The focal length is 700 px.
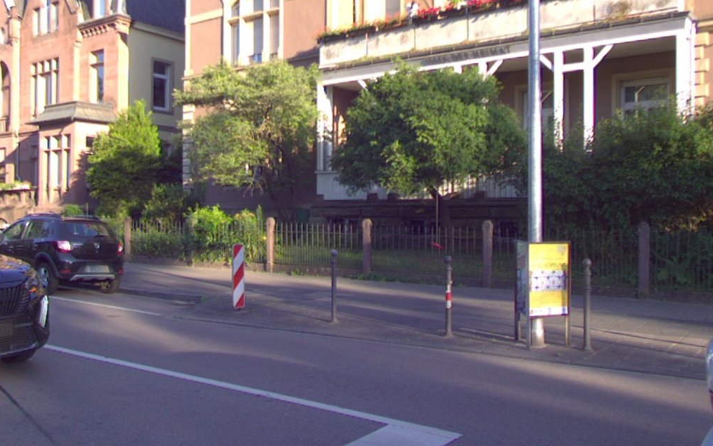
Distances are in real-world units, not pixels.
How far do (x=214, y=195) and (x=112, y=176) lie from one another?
447cm

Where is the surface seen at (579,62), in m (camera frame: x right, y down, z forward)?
(5.88, -4.16, 19.44)

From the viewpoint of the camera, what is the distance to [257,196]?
71.0 ft

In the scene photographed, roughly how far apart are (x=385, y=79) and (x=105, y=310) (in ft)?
29.3

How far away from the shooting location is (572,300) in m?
8.90

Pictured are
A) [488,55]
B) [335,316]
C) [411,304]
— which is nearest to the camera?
[335,316]

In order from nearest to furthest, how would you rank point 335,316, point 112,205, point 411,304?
1. point 335,316
2. point 411,304
3. point 112,205

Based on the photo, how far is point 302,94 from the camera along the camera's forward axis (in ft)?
68.3

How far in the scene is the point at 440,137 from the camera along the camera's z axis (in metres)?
14.4

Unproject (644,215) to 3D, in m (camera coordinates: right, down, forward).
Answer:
(5.97, -0.16, 15.53)

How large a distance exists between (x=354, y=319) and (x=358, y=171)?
6806 mm

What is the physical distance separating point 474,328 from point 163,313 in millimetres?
5016

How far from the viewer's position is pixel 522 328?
10004 millimetres

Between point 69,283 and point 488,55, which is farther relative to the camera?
point 488,55

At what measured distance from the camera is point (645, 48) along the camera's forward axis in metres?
18.1

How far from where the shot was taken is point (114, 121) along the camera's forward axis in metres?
27.6

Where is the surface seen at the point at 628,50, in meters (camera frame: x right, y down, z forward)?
(6.68, -4.17, 18.20)

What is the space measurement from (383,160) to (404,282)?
106 inches

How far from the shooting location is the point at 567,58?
62.4 ft

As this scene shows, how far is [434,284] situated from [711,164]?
18.1 feet

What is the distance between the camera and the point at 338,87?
22.6 m

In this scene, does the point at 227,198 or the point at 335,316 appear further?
the point at 227,198
